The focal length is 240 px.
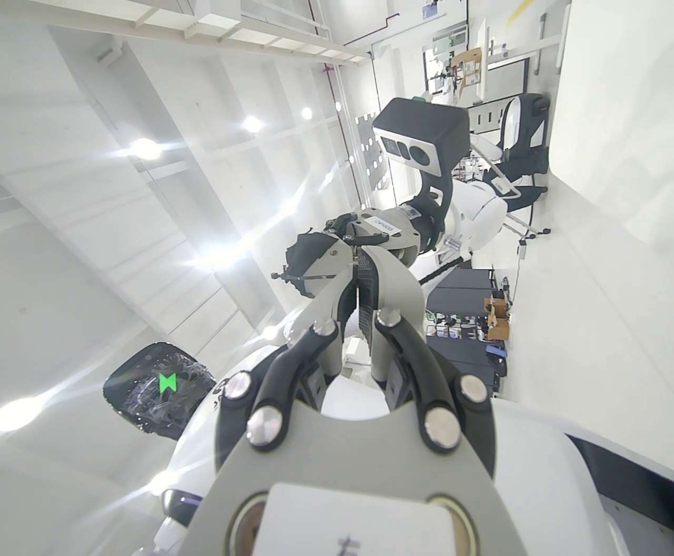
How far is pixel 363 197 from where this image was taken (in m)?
7.718

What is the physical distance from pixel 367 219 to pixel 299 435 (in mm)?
204

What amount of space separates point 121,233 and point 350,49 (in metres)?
6.567

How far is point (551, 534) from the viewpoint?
0.752 feet

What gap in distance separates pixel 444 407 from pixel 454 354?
524.3 centimetres

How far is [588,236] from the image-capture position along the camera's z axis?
169.1 cm

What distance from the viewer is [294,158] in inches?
226.18

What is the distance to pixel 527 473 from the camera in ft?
0.892

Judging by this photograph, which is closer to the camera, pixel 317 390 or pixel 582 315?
pixel 317 390

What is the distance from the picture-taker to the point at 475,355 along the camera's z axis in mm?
4499

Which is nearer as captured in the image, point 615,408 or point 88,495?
point 615,408

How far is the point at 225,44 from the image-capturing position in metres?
4.360

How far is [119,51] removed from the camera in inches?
140.02

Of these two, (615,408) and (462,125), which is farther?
(615,408)

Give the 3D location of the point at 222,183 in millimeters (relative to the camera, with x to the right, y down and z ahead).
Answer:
(-2611, -1480, 4526)

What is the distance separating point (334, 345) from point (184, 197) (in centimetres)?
537.0

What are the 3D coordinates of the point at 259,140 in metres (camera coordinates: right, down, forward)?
(-2.102, -2.567, 5.040)

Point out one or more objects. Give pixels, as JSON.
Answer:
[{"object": "zip tie", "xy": [308, 276]}]
